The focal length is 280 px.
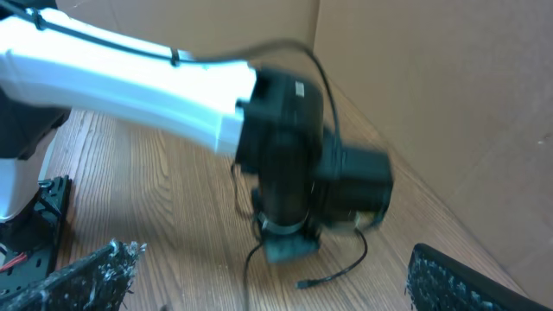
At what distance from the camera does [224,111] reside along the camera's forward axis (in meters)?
0.208

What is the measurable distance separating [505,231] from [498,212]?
0.108 feet

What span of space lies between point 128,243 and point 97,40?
42.1 centimetres

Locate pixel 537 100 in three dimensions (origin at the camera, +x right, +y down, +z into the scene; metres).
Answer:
(0.376, -0.076, 0.397)

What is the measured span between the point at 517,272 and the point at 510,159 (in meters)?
0.198

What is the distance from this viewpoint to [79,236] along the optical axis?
52.8 cm

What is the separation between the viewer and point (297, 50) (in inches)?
41.47

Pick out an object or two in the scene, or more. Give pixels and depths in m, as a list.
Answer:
- cardboard wall (449, 86): 0.525 m

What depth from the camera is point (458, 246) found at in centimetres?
52.6

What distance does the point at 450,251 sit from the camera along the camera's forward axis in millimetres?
518

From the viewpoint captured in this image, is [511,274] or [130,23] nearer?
[511,274]

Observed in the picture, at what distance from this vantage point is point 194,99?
0.208 meters

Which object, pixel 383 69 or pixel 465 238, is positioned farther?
pixel 383 69

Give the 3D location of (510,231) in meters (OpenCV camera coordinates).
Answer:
(0.401, 0.131, 0.471)

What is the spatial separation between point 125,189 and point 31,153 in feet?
1.046

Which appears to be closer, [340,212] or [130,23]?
[340,212]

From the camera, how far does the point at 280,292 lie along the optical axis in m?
0.464

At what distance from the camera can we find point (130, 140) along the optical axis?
28.16 inches
